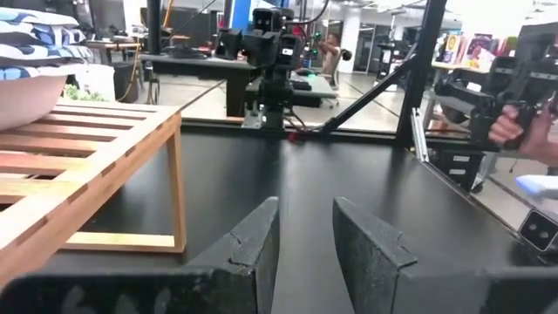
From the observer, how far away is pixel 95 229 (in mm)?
355

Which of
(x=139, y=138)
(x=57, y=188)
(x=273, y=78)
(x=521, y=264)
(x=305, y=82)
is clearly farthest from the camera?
(x=305, y=82)

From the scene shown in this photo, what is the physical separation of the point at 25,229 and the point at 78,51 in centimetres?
14.1

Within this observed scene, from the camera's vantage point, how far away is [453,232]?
1.346 feet

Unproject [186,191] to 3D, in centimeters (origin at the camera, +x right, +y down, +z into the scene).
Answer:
(-15.5, 5.1, 45.7)

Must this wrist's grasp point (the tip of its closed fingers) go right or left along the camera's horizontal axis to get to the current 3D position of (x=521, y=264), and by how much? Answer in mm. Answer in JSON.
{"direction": "right", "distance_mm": 296}

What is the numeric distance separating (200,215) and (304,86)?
0.86 metres

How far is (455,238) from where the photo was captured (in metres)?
0.40

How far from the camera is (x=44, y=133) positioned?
0.605 feet

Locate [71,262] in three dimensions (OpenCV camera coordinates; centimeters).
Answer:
(-22.7, 11.2, 30.3)

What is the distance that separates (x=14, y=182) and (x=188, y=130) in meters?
0.64

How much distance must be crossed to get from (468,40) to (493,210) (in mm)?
3587

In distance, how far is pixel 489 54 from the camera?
2.98 meters

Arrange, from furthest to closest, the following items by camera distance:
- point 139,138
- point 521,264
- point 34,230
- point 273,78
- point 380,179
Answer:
point 273,78 > point 380,179 > point 521,264 > point 139,138 > point 34,230

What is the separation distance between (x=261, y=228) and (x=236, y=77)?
1.14 m

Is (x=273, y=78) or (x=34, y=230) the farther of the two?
(x=273, y=78)

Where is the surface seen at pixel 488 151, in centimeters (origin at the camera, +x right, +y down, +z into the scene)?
(58.7, -2.4, 79.2)

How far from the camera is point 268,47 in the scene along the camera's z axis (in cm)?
51.8

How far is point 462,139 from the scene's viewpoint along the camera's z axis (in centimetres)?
80.5

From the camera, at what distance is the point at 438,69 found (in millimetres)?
3494

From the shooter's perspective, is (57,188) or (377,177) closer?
(57,188)

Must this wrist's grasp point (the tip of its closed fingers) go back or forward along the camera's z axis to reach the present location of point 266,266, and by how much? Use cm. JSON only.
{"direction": "back", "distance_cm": 3.9}

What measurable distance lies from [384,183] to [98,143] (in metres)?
0.49

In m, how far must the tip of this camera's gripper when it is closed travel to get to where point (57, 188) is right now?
0.11

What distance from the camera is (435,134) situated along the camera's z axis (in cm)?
83.0

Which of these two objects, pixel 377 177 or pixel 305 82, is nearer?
pixel 377 177

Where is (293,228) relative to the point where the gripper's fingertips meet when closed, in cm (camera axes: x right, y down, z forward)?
(0.6, 7.5, 28.3)
